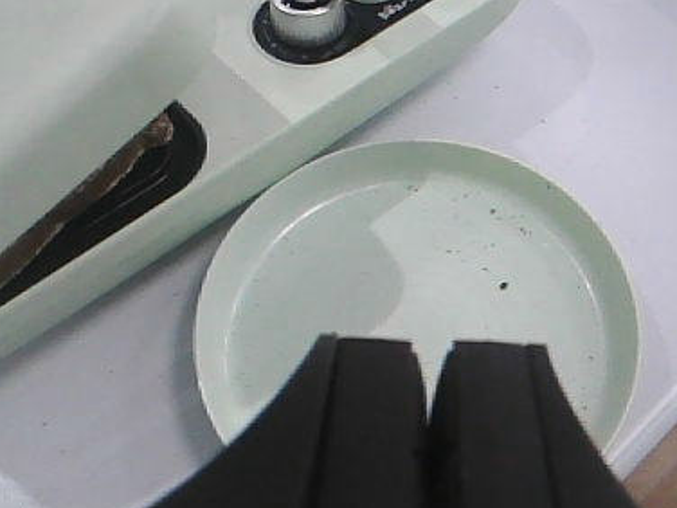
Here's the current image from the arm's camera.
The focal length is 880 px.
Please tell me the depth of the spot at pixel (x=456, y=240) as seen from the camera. Somewhere near 15.9 in.
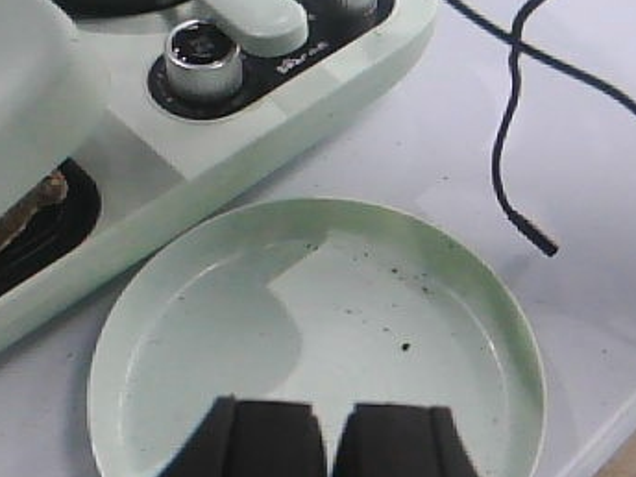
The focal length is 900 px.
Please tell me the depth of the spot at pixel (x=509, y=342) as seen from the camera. Somewhere near 15.2 in.
